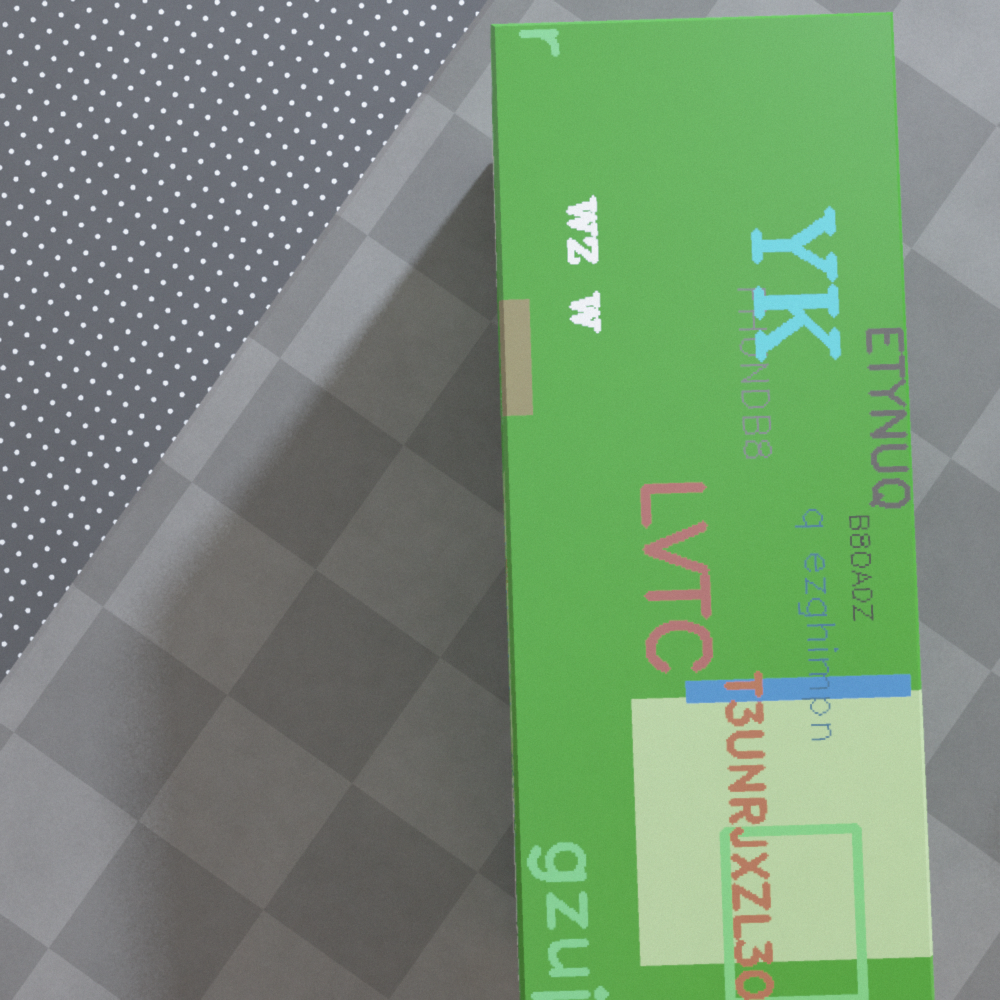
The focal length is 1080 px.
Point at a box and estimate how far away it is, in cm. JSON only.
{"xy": [709, 511], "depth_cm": 18.8}
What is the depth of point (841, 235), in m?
0.190
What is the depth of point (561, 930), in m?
0.186
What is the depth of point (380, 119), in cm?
88.3
